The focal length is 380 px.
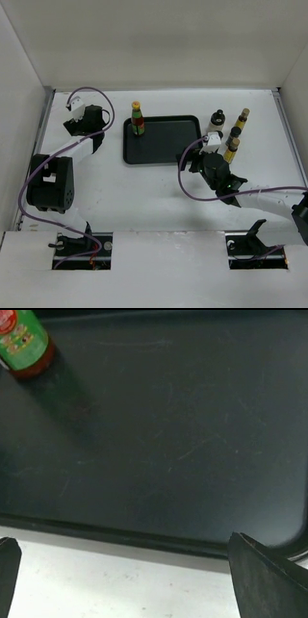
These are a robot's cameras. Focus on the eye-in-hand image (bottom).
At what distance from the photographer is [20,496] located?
31.2 cm

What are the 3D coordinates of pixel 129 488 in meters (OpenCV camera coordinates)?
(-0.019, 0.019, 0.289)

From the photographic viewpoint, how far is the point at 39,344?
0.348m

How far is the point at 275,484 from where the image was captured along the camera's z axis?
0.860 ft

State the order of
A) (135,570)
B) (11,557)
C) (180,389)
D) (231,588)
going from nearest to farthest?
(11,557)
(231,588)
(135,570)
(180,389)

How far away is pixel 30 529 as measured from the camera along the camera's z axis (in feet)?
0.895

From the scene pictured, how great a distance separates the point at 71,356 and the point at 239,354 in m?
0.156

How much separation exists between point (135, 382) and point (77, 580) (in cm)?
17.2

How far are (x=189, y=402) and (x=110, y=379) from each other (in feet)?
0.255

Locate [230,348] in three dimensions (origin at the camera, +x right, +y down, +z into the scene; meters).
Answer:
(0.063, -0.095, 0.323)

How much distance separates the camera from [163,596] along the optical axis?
248 millimetres

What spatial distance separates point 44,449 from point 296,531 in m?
0.212

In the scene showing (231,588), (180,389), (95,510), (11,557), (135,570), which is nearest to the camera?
(11,557)

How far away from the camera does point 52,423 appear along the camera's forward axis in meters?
0.337

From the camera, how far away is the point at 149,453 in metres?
0.298

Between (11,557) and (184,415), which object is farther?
(184,415)

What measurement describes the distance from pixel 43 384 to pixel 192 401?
14.8 centimetres

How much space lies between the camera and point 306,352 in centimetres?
30.3

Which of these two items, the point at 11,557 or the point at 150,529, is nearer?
the point at 11,557

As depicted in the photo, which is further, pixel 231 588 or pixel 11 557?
pixel 231 588

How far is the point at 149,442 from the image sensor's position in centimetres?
30.3

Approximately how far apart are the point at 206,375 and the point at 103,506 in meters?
0.135

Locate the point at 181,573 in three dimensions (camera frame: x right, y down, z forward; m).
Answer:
(0.018, 0.074, 0.252)
